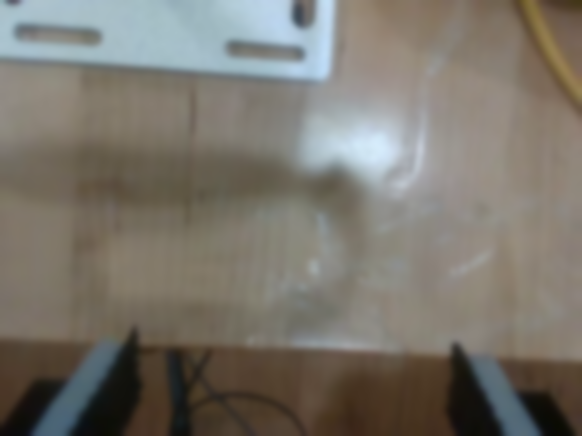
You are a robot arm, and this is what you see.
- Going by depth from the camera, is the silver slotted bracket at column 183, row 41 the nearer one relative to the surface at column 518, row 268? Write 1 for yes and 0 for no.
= 1
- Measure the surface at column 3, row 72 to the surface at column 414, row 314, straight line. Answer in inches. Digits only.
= 7.5
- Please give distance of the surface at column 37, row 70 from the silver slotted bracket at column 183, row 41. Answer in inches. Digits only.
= 2.2
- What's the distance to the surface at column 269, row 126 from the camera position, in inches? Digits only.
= 8.9
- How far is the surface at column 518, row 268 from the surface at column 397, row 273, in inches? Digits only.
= 2.2
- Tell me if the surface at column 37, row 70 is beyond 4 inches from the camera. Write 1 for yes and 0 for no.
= 1
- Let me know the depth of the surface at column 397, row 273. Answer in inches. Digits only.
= 9.4
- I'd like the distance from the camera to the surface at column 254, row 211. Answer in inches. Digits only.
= 9.0
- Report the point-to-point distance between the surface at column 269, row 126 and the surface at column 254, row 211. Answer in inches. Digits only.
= 1.4
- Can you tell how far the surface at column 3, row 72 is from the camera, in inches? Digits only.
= 8.2
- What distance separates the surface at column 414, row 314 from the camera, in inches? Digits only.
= 9.5
